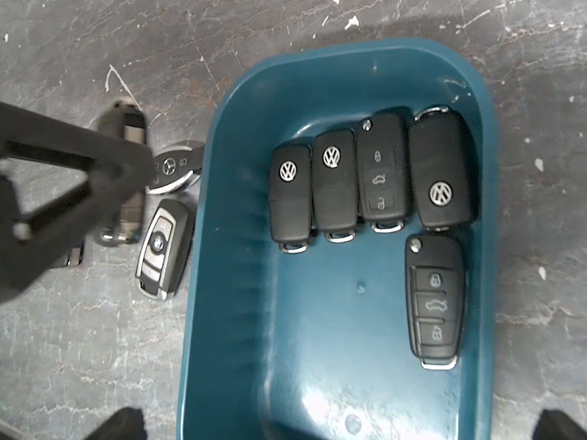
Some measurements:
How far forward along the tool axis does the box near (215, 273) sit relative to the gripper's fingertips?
About 13.8 cm.

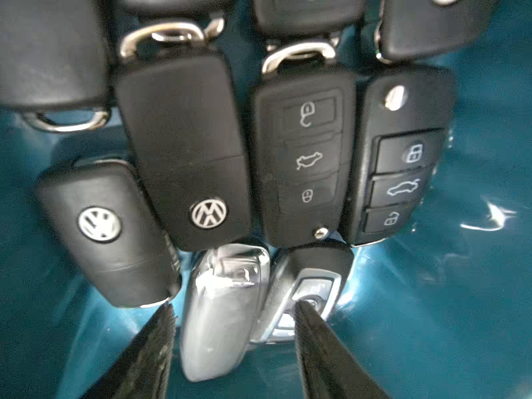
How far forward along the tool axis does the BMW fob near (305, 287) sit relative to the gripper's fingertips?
About 0.7 cm.

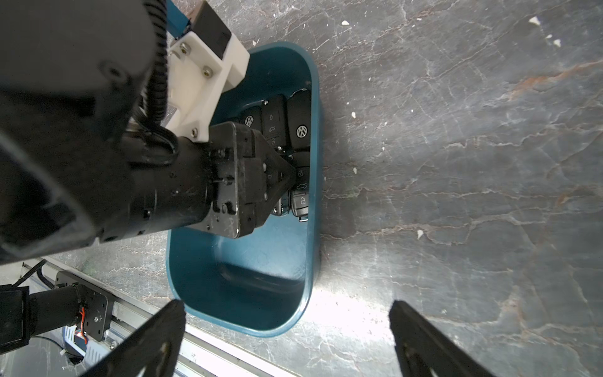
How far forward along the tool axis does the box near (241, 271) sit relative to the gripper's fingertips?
About 12.6 cm.

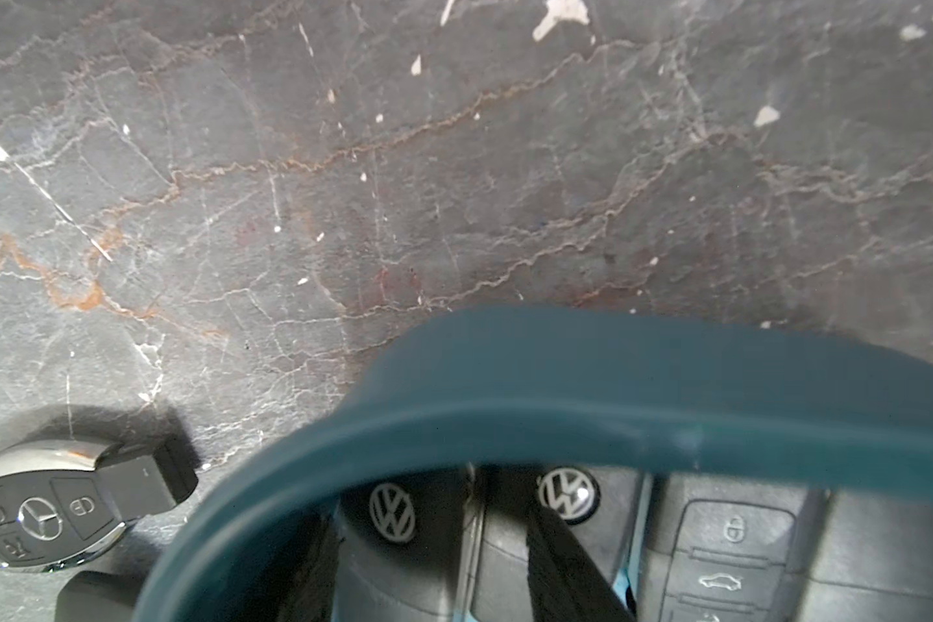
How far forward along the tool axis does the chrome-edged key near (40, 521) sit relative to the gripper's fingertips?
About 1.8 cm.

